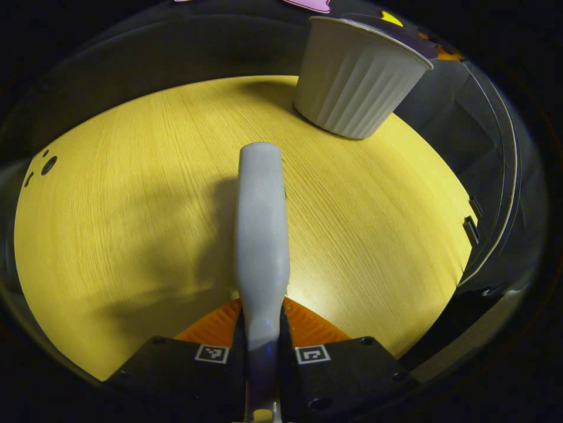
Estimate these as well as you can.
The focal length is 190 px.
Input: Tell me the distance from the viewpoint to pixel (126, 195). Use millimeters. Just the number.
Output: 164
Input: Please estimate how far pixel (304, 275) lies from pixel (327, 168). Use millimeters. Just the number.
Output: 161
Input: How far back from the lens is pixel (363, 93), in millimeters? Just the number.
Output: 196
Input: How far does pixel (281, 144) sit from pixel (126, 195), in millimeters? Just the number.
Output: 219
